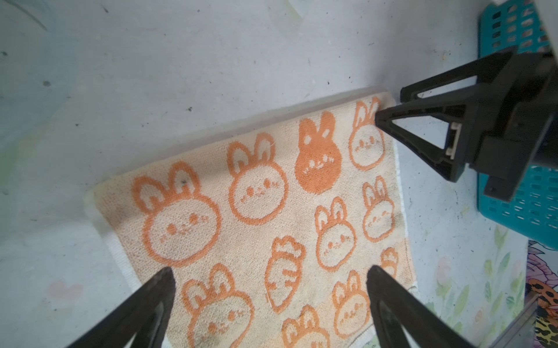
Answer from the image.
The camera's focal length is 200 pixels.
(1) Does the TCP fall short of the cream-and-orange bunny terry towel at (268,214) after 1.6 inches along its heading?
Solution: Yes.
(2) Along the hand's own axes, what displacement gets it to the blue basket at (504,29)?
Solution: 11.4 inches to the right, 4.8 inches up, 8.7 inches forward.
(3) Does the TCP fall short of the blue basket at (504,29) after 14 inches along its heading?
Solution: No.
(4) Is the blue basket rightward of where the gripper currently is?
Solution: Yes.
